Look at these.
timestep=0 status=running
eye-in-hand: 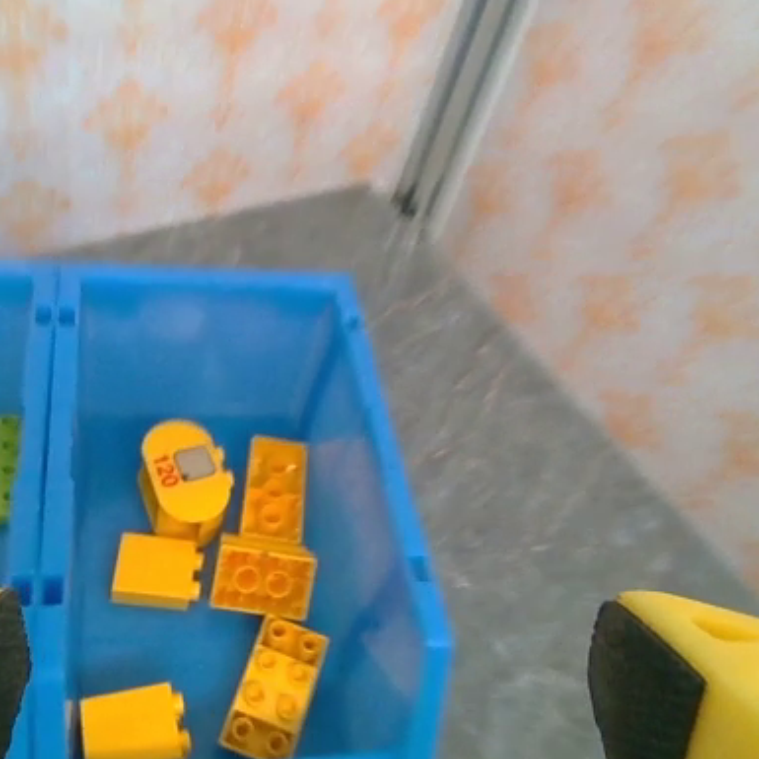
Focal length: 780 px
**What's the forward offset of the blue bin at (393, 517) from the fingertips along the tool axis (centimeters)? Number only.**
19.3

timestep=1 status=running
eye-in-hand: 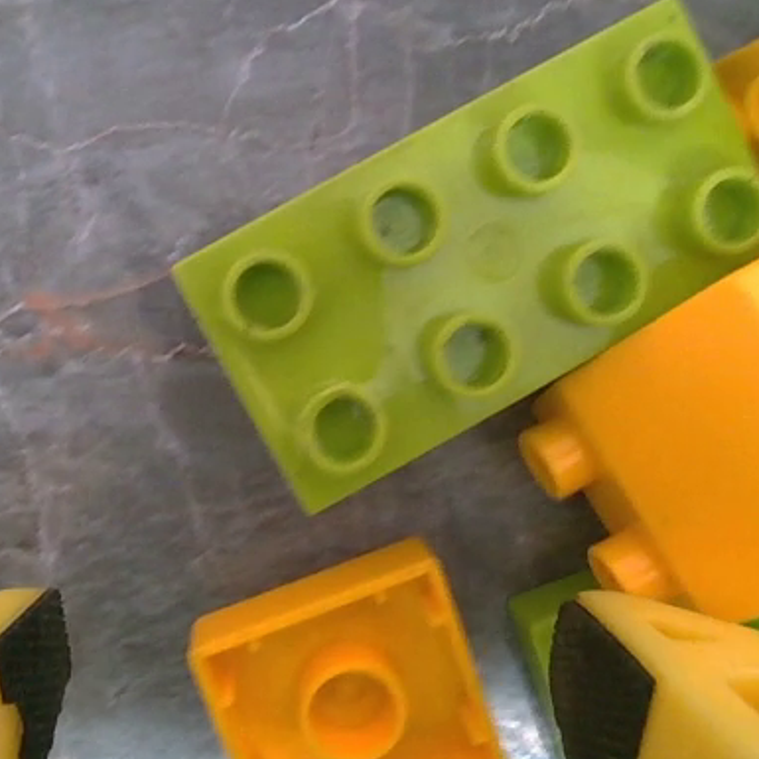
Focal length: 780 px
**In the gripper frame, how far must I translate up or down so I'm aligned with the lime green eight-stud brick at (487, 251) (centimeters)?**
4.4 up

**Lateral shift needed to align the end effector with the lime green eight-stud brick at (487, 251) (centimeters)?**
1.9 right

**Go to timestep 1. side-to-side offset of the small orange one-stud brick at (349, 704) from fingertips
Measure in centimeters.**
0.5 right

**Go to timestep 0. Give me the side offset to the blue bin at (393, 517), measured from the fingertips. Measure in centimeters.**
3.5 right

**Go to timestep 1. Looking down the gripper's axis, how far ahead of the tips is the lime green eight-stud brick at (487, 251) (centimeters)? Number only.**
1.1

